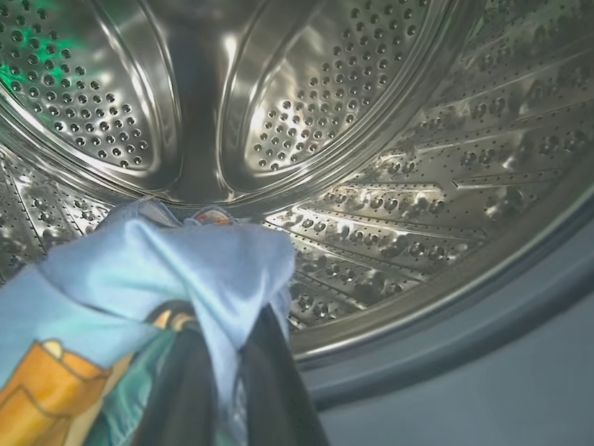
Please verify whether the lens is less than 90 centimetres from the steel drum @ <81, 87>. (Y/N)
Y
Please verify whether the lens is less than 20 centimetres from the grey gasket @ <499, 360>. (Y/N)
Y
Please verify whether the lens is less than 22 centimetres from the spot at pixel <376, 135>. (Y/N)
N
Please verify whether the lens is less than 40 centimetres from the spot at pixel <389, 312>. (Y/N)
Y
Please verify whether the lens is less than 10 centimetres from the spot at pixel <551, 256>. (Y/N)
N
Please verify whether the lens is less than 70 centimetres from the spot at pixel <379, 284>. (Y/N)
Y
